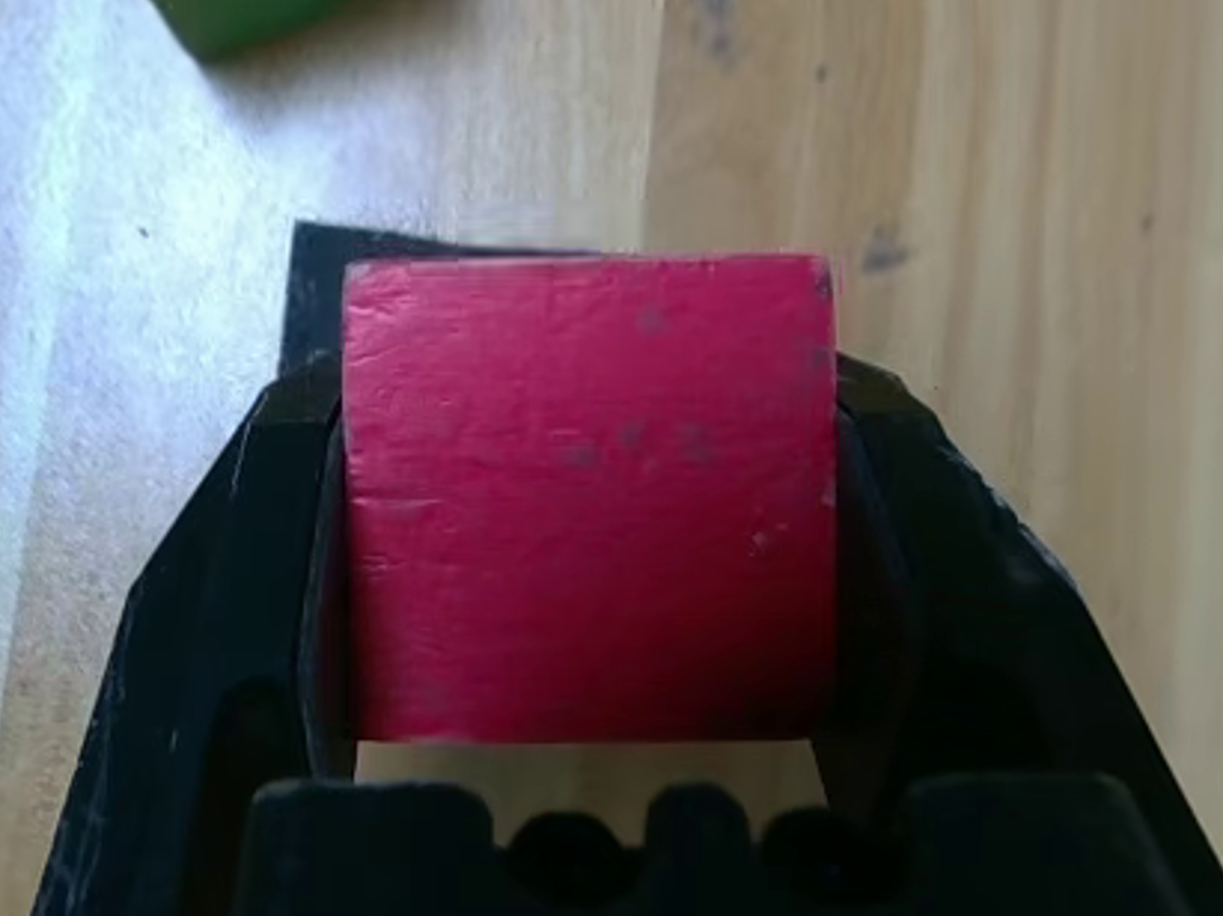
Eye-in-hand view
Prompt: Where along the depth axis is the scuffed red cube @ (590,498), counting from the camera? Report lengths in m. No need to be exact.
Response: 0.09 m.

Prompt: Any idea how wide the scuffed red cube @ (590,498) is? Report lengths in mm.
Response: 40 mm.

